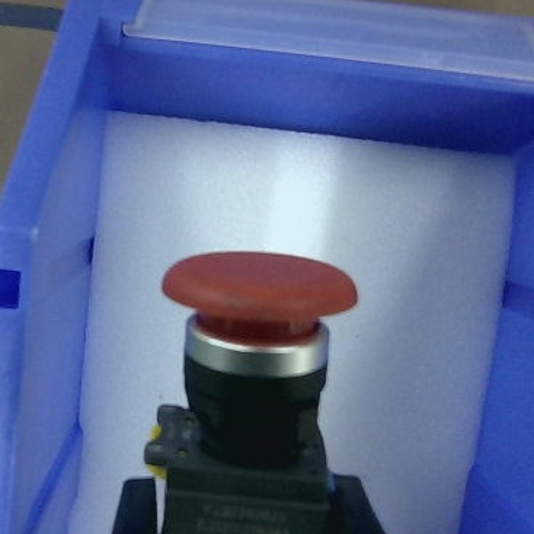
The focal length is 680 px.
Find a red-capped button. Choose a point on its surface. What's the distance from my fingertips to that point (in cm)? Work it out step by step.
Where the fingertips would meet: at (238, 518), depth ≈ 16.0 cm
Red-capped button: at (249, 296), depth ≈ 13.6 cm
Ahead = object depth - fingertip depth = 13.6 - 16.0 = -2.4 cm
Right of the fingertips ≈ 0.0 cm
Down from the fingertips ≈ -5.3 cm
Straight-line distance = √(ahead² + right² + down²) = √((-2.4)² + 0.0² + (-5.3)²) = 5.8 cm
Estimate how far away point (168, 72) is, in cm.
25.1
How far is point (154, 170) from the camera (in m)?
0.281
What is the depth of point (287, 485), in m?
0.137
